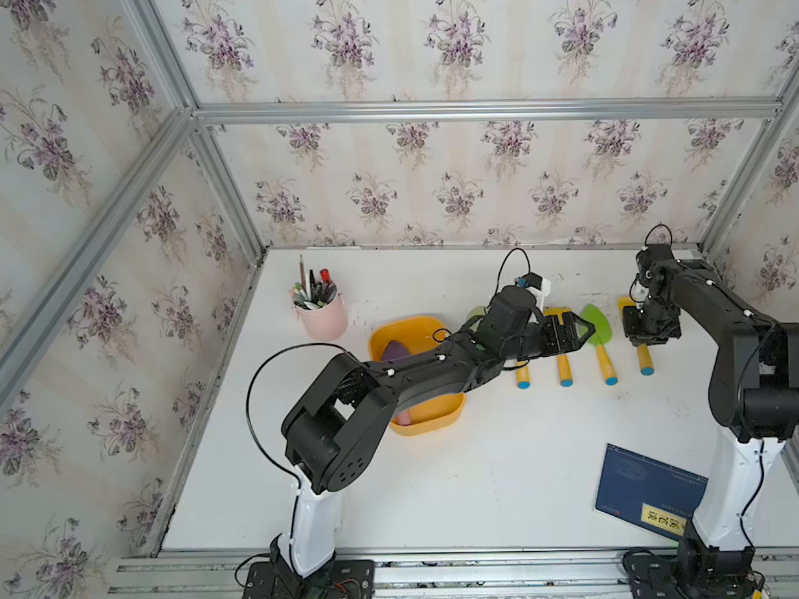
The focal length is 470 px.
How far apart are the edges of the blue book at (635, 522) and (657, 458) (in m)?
0.123
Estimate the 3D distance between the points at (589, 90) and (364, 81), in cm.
45.7
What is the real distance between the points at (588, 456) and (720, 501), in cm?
28.2
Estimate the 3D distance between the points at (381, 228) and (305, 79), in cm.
40.0
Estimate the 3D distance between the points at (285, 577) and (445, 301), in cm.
64.3
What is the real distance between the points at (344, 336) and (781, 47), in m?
1.053
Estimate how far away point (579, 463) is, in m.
0.871
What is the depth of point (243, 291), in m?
1.201
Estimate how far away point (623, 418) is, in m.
0.947
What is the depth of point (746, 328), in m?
0.562
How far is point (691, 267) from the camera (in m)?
0.747
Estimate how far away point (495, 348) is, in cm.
70.9
